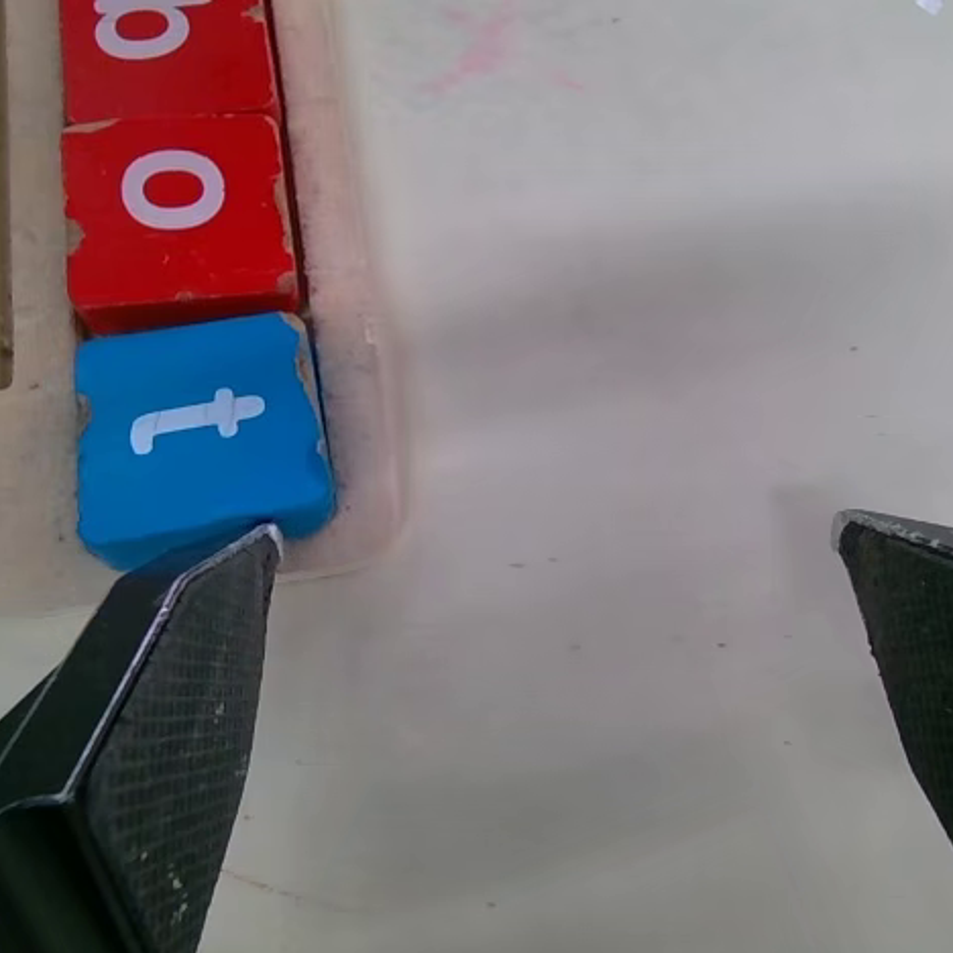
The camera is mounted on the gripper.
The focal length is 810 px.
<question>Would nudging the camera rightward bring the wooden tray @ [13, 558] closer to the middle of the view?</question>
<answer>no</answer>
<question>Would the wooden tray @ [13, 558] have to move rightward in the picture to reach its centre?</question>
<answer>yes</answer>
